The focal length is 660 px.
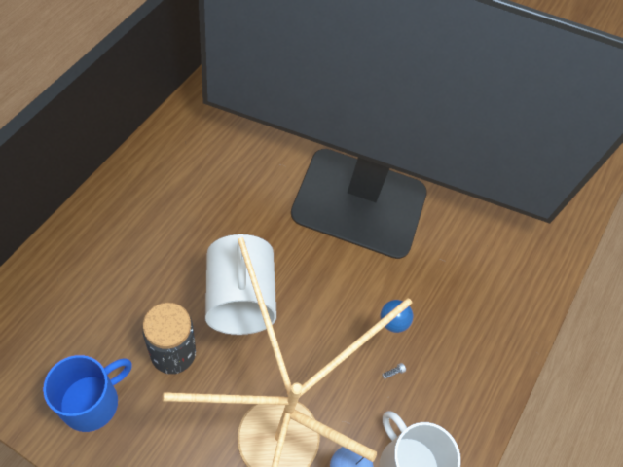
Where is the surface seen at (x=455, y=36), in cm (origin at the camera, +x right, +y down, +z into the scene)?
(17.5, -24.0, 80.8)

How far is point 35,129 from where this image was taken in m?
0.950

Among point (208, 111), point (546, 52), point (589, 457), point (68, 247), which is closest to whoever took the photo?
point (546, 52)

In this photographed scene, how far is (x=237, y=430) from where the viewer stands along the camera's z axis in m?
0.984

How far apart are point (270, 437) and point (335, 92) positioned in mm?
511

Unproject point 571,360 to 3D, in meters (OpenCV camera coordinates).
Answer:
(0.806, 0.393, 2.053)

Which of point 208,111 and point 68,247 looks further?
point 208,111

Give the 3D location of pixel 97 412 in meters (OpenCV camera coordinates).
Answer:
(-0.290, 0.242, 0.900)

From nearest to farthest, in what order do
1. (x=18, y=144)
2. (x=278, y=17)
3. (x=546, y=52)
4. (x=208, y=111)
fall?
(x=546, y=52), (x=278, y=17), (x=18, y=144), (x=208, y=111)

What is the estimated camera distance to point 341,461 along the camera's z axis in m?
0.854

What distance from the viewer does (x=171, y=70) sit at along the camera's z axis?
47.64 inches

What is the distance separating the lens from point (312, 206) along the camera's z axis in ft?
3.830

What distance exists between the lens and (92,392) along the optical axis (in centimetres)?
98.1

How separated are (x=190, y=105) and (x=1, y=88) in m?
1.353

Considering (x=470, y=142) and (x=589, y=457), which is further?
(x=589, y=457)

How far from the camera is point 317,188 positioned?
3.893 ft

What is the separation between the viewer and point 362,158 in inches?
42.23

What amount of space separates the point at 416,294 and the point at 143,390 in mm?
466

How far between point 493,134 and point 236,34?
1.267 feet

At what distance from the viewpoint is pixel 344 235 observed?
114.7 centimetres

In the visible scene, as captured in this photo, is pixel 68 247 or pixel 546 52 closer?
pixel 546 52

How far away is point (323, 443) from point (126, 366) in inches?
12.26

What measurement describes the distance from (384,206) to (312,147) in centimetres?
17.9
